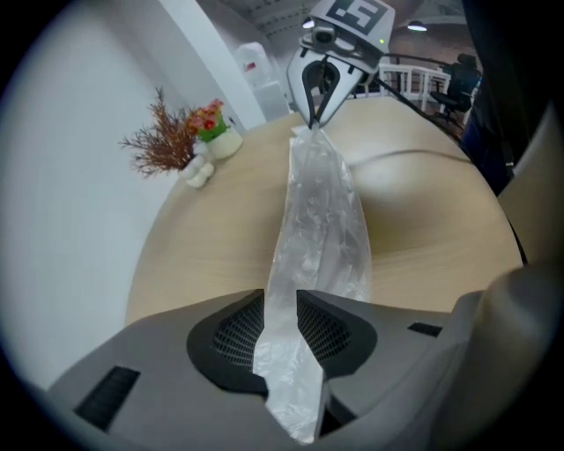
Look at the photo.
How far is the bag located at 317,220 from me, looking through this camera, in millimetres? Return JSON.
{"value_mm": 158}
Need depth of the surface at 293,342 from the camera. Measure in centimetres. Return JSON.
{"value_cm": 11.8}
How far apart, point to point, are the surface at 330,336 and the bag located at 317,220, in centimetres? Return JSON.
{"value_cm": 12.1}
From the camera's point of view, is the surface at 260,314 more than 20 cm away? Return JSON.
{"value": false}
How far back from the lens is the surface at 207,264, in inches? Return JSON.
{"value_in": 8.6}
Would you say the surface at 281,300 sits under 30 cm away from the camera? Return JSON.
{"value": true}
